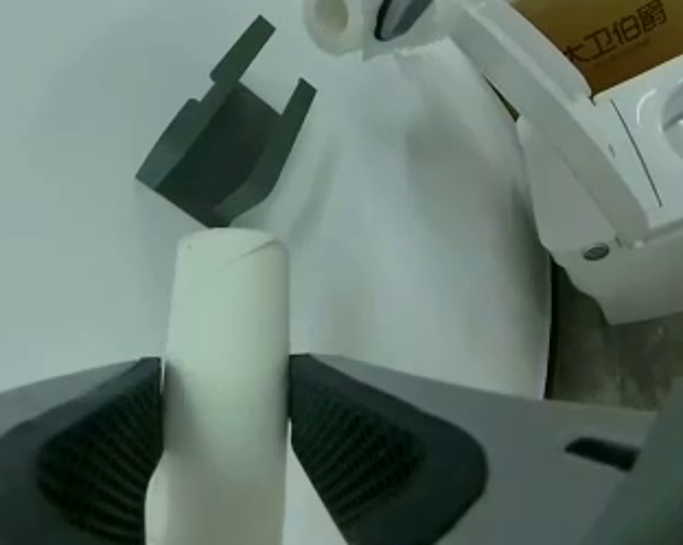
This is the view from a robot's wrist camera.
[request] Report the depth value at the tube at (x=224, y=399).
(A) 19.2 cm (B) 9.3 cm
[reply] B
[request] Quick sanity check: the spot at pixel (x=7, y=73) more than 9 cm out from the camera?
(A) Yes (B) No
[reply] A
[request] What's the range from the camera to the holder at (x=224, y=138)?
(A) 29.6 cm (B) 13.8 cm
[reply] A
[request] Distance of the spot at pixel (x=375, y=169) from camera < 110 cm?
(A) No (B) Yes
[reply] B
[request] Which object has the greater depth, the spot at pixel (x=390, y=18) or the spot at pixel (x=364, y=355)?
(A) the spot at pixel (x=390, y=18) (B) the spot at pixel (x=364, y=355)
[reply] B
